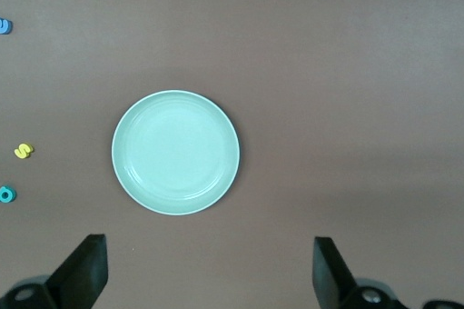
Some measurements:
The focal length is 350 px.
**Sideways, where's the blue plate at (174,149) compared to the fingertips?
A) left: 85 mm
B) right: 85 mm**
A

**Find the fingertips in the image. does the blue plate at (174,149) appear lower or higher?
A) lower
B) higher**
B

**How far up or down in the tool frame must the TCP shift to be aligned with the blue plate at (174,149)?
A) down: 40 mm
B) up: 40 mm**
A

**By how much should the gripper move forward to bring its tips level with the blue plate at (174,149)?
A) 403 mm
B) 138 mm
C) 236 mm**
A

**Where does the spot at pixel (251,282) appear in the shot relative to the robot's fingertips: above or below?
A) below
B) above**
A

